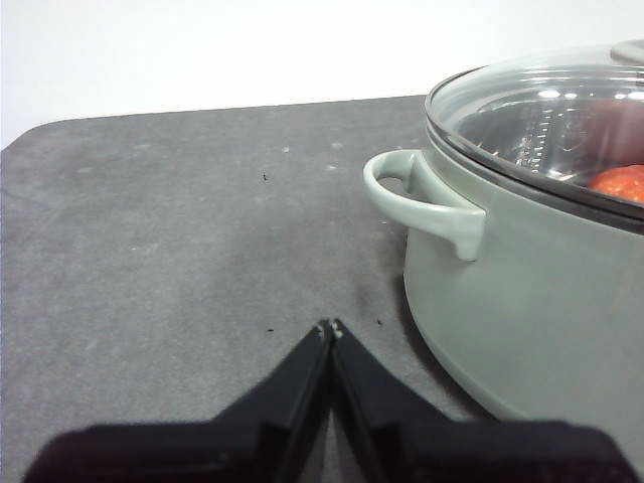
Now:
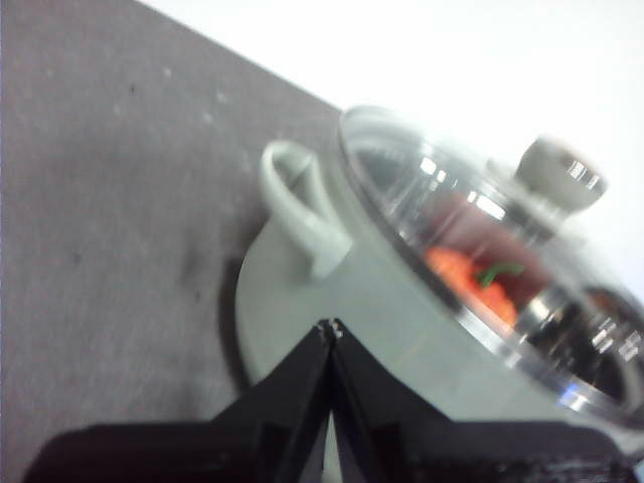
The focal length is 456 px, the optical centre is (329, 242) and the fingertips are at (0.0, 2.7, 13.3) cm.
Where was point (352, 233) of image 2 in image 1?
[483, 203]
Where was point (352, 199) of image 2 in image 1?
[466, 172]
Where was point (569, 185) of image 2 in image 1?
out of view
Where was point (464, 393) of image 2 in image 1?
out of view
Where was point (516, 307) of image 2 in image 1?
out of view
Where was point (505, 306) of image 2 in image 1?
out of view
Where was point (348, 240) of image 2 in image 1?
[480, 212]
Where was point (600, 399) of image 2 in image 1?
out of view
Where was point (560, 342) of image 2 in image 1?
out of view
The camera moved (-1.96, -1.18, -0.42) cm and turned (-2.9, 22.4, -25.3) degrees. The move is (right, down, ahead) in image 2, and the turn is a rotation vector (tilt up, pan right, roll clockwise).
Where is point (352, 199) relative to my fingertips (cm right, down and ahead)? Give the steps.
Same point in image 1: (466, 172)
Lens distortion: small
Without the rotation = (466, 172) rotated by (2.9, -22.4, 25.3) degrees = (310, 177)
Parallax in x = 310 - 352 = -42 px
Pixels from centre = 310 - 329 = -19 px
Depth = (focal length * move right - pixels from centre * move ahead) / parallax = (456 * (-1.96) - (-19) * (-0.42)) / (-42) = (-893.76 - 7.98) / (-42) = -901.74 / (-42) = 21.5 cm
Right of the camera = (x - centre x) * depth / focal length = (352 - 329) * 21.5 / 456 = 1.1 cm
Down from the camera = (y - centre y) * depth / focal length = (199 - 242) * 21.5 / 456 = -2.0 cm
Offset = (right, down, depth) - fingertips = (1.1, -2.0, 21.5) - (0.0, 2.7, 13.3) = (1.1, -4.7, 8.2) cm
Would the fingertips close on that exact spot? no
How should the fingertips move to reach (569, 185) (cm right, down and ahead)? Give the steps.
Same point in image 1: out of view, so can't triangulate
Estimated depth: about 23.8 cm
Right of the camera = (x - centre x) * depth / focal length = (569 - 329) * 23.8 / 456 = 12.5 cm
Down from the camera = (y - centre y) * depth / focal length = (185 - 242) * 23.8 / 456 = -3.0 cm
Offset = (right, down, depth) - fingertips = (12.5, -3.0, 23.8) - (0.0, 2.7, 13.3) = (12.5, -5.7, 10.5) cm
Would the fingertips close on that exact spot? no
